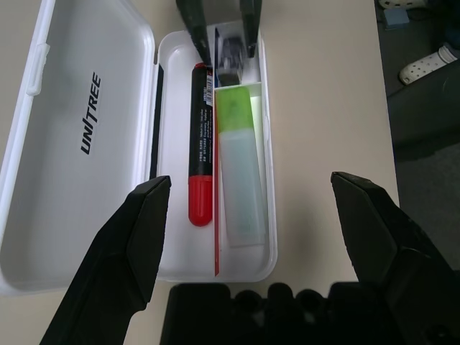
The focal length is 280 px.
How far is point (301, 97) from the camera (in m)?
0.211
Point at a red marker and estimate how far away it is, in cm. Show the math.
Location: (200, 157)
Edge pixels: (189, 144), (212, 144)
Apparent span = 212 - 189 = 23 px
Actual span ≈ 1.6 cm
Distance = focal length * actual span / apparent span = 280 * 1.6 / 23 = 19.5 cm
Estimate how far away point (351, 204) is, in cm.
10.1
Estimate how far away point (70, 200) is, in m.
0.146
